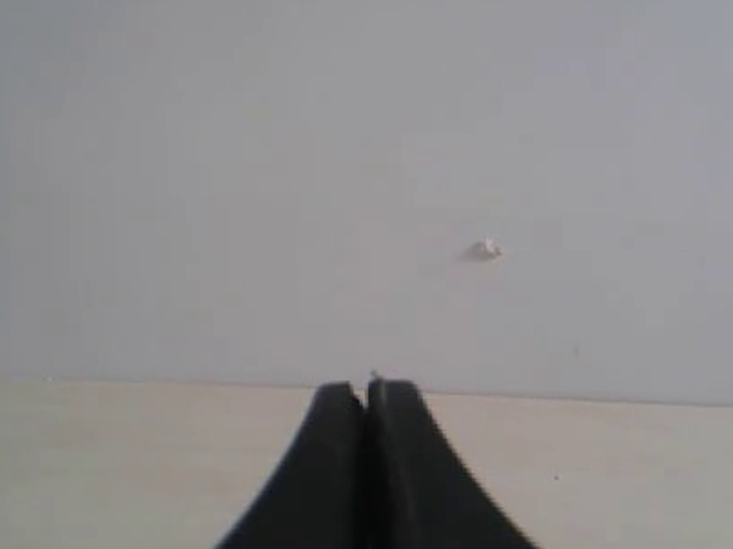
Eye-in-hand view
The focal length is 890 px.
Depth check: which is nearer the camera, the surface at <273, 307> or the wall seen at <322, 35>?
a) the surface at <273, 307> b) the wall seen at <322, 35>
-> b)
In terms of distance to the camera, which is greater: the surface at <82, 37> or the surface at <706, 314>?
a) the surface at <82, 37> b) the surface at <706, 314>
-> b)
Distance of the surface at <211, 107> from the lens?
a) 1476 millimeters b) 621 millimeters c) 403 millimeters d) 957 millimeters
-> b)
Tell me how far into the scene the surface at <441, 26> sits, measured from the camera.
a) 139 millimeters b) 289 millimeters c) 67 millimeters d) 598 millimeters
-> d)
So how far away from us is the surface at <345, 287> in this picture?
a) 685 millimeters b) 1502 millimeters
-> a)
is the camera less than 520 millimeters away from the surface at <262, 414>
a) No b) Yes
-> a)
